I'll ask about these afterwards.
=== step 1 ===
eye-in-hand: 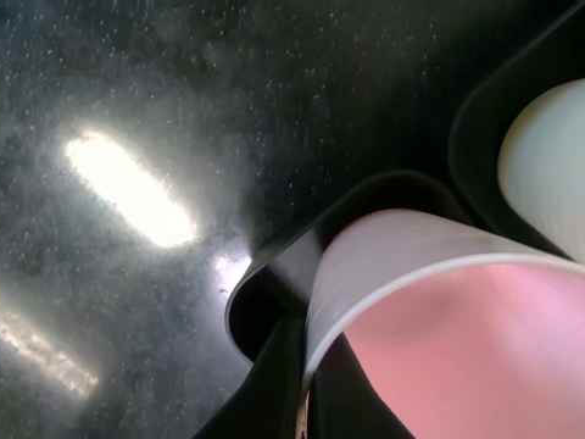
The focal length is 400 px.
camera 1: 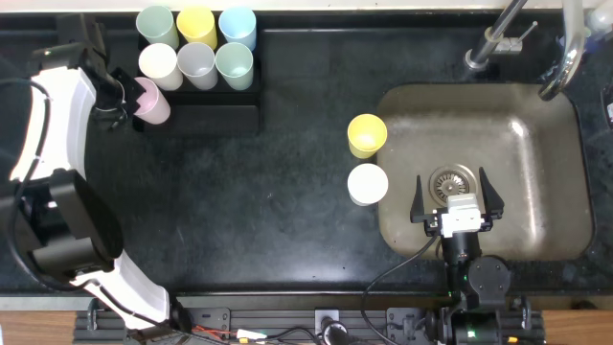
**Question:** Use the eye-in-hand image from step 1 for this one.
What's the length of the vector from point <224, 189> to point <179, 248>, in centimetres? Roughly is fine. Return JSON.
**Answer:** {"result_cm": 3}

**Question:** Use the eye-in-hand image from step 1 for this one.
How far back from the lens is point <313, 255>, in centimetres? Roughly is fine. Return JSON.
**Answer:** {"result_cm": 16}

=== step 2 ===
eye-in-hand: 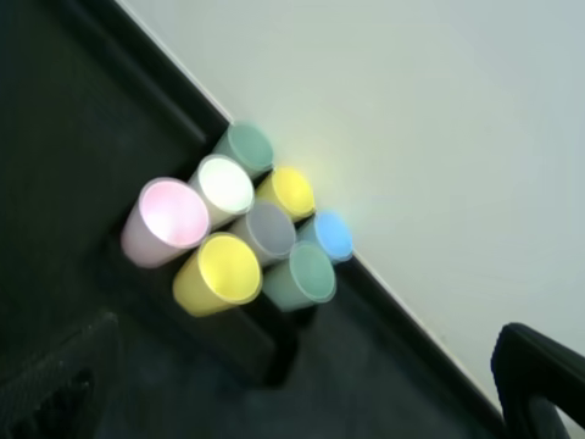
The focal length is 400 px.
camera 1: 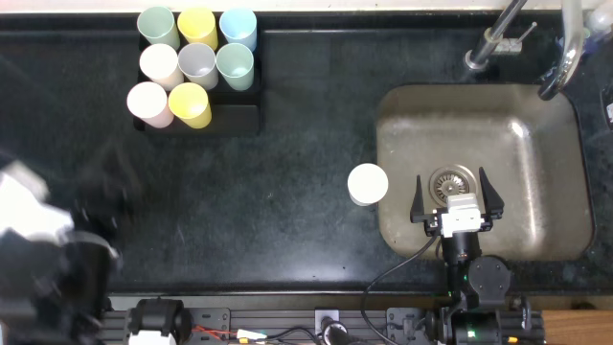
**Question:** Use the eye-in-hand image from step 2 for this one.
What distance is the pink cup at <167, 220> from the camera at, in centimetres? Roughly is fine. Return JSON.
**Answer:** {"result_cm": 41}

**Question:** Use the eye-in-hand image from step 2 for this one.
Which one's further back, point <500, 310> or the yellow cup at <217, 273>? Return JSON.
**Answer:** {"result": "point <500, 310>"}

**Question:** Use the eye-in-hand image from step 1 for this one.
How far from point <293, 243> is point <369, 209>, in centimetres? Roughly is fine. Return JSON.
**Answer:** {"result_cm": 3}

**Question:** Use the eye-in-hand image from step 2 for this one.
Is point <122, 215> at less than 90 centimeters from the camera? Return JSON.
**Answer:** {"result": true}

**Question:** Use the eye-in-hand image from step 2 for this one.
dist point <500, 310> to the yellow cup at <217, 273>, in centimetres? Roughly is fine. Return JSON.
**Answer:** {"result_cm": 44}

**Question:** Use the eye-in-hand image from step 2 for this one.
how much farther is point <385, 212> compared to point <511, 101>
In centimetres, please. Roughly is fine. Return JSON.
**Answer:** {"result_cm": 13}

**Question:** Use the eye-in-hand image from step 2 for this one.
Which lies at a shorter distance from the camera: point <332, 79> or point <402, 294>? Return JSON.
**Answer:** {"result": "point <332, 79>"}

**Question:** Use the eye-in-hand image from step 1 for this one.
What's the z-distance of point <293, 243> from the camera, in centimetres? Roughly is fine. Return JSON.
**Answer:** {"result_cm": 16}

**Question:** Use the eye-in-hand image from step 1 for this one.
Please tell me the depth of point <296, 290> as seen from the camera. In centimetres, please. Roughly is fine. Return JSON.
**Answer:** {"result_cm": 17}

